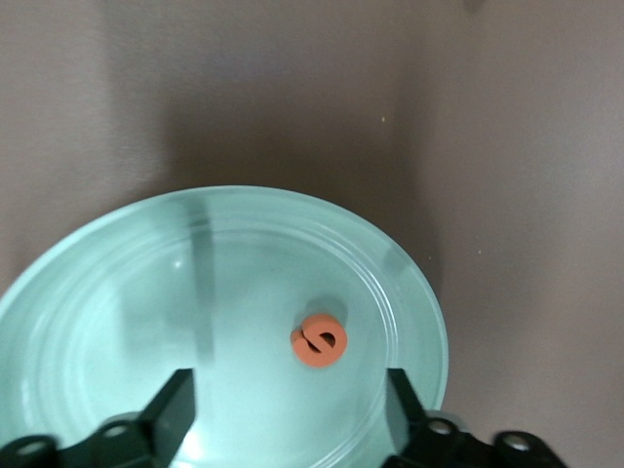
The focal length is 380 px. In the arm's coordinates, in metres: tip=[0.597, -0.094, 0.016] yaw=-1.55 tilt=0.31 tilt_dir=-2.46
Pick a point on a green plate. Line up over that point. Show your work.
Green plate: at (200, 278)
Where the gripper would land: (286, 358)
Offset right in the picture ≈ -0.034 m
Offset up in the picture ≈ 0.046 m
Picture right, in the arm's axes = (cos(yaw), sin(yaw)) = (cos(-1.55), sin(-1.55)) = (0.021, -1.000)
Picture up, in the arm's axes = (-sin(yaw), cos(yaw)) = (1.000, 0.021)
Move = offset right · picture right + offset up · picture up = -0.034 · (0.021, -1.000) + 0.046 · (1.000, 0.021) = (0.045, 0.035) m
Goal = tip + move = (0.597, -0.094) + (0.045, 0.035) = (0.642, -0.059) m
Length of the move = √(0.045² + 0.035²) = 0.057 m
Lined up already (within 0.02 m)? 0.057 ≥ 0.02, so no
